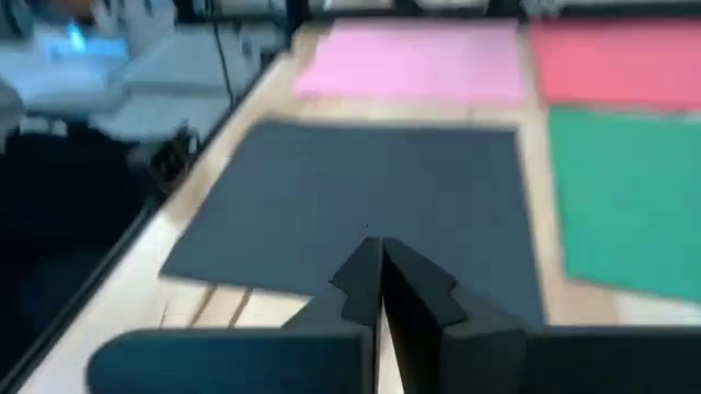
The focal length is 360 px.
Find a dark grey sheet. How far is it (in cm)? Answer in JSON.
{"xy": [324, 185], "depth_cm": 37.7}
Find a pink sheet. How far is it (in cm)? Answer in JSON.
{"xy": [398, 59], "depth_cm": 56.8}
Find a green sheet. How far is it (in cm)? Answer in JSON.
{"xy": [627, 154], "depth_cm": 35.9}
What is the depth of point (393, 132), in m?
0.43
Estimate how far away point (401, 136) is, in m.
0.42
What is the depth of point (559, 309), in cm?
25.6
